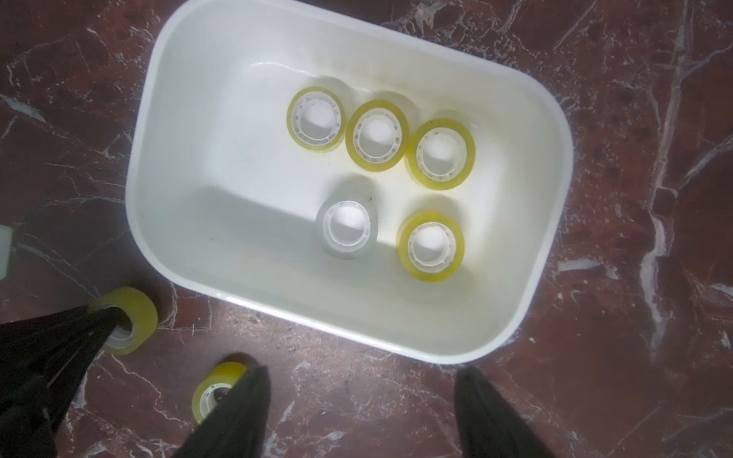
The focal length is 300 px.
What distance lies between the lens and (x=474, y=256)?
9.47 inches

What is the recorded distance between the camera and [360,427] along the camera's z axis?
0.878ft

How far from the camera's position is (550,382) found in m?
0.26

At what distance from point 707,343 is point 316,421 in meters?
0.33

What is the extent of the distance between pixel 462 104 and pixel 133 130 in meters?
0.25

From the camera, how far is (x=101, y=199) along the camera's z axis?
0.24m

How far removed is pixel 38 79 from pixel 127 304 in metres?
0.18

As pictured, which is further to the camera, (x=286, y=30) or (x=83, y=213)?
(x=83, y=213)

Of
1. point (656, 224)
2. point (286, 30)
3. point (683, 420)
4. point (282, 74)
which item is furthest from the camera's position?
point (683, 420)

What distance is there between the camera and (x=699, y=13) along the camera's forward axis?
0.22 meters

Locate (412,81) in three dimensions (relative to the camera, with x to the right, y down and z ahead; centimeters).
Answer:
(3.1, -9.4, 20.1)

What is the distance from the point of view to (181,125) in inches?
7.57

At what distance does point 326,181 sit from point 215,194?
8.8 centimetres

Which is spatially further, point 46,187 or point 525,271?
point 46,187

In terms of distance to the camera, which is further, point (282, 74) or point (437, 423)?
point (437, 423)

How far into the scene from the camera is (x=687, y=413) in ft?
0.88

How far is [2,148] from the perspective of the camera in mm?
233

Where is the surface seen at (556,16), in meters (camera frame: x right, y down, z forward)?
(0.142, -0.148, 0.220)

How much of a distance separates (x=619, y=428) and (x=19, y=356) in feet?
1.39

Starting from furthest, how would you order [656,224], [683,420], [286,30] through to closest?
[683,420], [656,224], [286,30]

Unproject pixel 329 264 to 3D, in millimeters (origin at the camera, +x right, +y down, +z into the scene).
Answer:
(-30, 25, 241)

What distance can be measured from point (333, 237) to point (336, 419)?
149 millimetres

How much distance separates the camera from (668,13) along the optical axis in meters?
0.22
